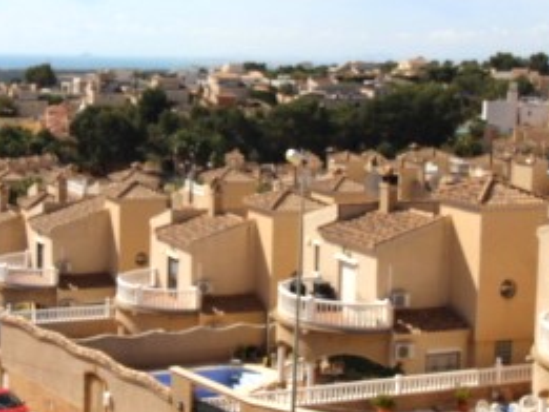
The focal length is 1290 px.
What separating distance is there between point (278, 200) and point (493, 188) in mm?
8929

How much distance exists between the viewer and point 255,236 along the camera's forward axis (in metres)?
42.2

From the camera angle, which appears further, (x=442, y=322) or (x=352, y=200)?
(x=352, y=200)

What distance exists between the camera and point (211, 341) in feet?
128

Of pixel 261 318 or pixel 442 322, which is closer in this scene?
pixel 442 322

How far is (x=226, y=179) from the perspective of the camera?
52.4m

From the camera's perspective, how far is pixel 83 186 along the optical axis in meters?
72.9

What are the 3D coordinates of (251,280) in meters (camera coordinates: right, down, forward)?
(-0.77, 2.46, 42.33)

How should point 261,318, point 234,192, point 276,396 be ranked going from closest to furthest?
point 276,396 → point 261,318 → point 234,192

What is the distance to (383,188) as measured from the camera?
37.8 metres

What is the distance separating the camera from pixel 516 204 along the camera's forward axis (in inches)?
1377

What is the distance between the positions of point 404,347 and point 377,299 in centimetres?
158

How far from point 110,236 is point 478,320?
18.2m

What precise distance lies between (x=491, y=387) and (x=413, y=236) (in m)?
5.19

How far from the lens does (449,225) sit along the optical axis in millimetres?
35676

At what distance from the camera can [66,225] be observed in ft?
157

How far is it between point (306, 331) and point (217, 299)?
7.91 metres

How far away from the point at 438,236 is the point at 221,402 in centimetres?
863

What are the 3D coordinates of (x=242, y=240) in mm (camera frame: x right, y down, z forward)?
(-1038, 1137, 42095)

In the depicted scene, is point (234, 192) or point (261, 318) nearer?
point (261, 318)

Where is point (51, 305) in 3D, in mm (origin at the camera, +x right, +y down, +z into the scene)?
(-8134, 3648, 46732)

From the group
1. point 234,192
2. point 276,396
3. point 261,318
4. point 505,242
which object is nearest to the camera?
point 276,396

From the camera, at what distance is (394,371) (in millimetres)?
33925
